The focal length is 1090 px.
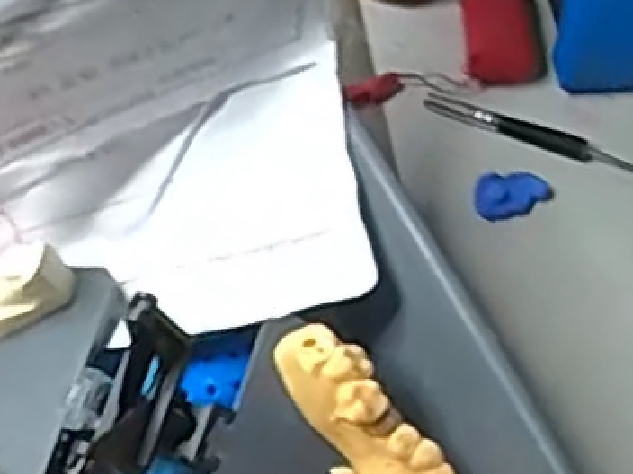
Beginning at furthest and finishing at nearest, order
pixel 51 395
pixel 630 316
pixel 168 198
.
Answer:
pixel 630 316, pixel 168 198, pixel 51 395

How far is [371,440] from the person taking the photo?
0.270m

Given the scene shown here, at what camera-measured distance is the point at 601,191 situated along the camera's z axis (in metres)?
0.366

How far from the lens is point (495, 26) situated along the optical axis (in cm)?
39.6

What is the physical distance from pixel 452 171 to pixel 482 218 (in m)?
0.020

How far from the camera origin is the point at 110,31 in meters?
0.264

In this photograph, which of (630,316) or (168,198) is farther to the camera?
(630,316)

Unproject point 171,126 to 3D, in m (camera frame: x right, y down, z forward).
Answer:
(-0.040, -0.031, 0.301)

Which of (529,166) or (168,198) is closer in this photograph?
(168,198)

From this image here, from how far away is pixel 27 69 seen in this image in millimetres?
259

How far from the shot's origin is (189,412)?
27.1 cm

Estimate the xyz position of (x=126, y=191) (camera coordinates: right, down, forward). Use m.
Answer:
(-0.053, -0.013, 0.305)

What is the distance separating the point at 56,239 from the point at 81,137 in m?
0.038

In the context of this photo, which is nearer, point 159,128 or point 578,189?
point 159,128

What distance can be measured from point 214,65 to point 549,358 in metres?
0.138

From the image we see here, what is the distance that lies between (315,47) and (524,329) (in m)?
0.113

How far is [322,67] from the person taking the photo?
29.9cm

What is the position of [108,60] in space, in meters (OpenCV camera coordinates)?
(-0.051, -0.044, 0.270)

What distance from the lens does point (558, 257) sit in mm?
354

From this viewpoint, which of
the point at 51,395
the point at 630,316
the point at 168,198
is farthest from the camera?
the point at 630,316

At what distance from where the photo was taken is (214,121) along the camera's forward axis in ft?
0.999

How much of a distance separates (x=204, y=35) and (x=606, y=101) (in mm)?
170

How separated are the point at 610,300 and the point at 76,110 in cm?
17.6
